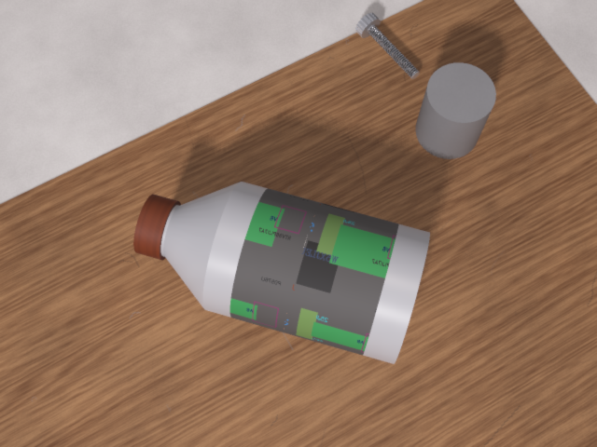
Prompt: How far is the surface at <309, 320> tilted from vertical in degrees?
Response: 28

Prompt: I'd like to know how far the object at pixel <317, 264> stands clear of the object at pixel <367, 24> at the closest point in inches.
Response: 4.1

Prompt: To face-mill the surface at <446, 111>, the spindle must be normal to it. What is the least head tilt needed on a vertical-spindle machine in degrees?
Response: 1

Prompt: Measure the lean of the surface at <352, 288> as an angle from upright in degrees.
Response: 67

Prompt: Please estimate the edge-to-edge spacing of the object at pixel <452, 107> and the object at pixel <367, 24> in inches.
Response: 0.7

